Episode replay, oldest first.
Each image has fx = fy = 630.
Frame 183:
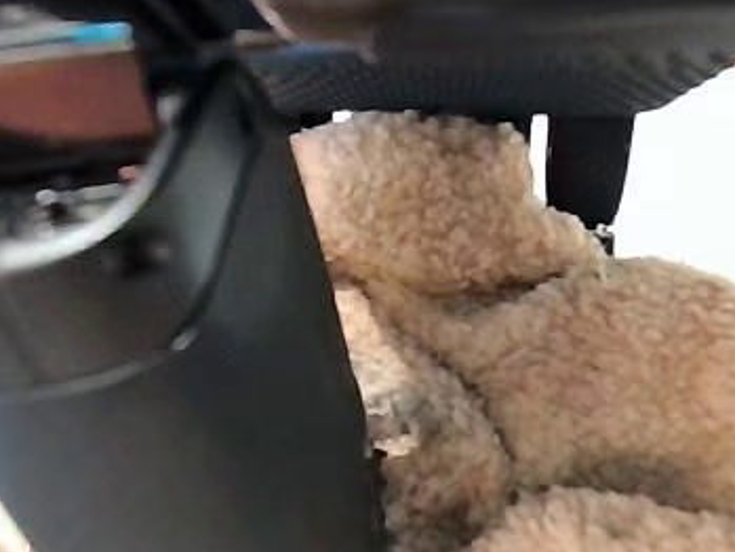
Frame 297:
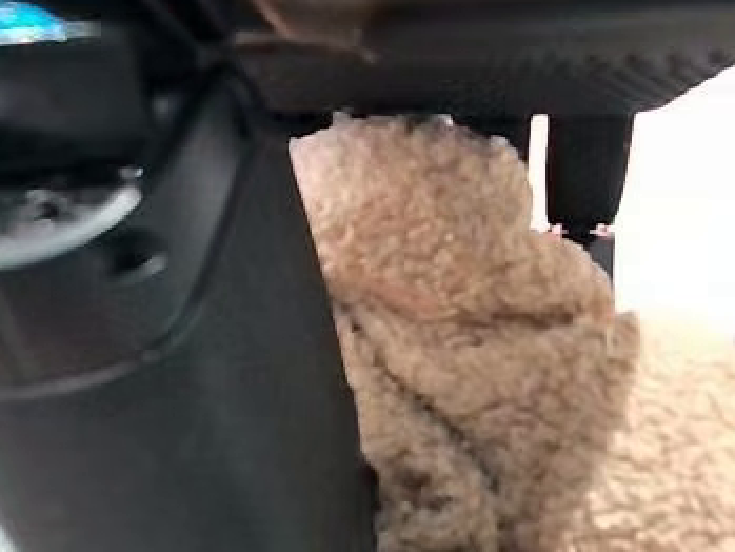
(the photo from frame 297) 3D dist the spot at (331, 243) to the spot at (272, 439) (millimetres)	31
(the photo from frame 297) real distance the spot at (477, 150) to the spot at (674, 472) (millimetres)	46
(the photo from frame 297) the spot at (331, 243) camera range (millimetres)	84
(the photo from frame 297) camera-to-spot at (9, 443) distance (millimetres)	54
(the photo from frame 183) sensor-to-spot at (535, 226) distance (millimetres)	86
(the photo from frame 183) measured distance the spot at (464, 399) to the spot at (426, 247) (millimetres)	21
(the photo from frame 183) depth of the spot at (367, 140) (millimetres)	87
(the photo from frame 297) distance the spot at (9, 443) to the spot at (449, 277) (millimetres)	48
